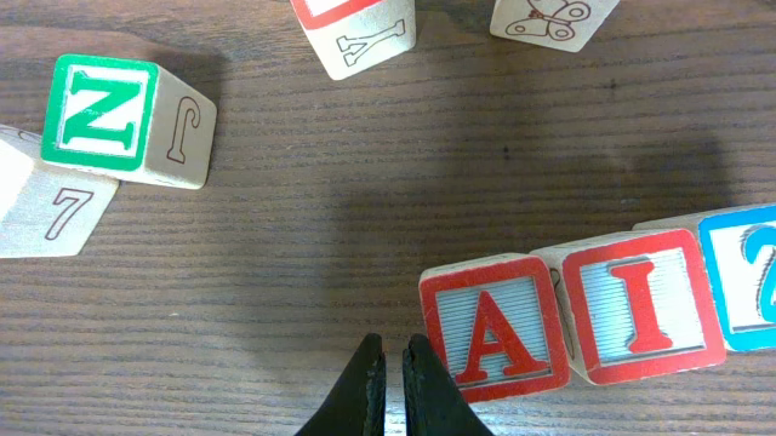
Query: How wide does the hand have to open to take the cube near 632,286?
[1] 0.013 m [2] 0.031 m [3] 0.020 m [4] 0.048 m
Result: [2]
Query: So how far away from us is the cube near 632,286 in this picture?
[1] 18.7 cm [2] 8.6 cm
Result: [2]
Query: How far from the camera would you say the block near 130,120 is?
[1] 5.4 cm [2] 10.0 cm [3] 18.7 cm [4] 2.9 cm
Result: [2]
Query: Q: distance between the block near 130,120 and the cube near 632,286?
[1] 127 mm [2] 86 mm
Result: [1]
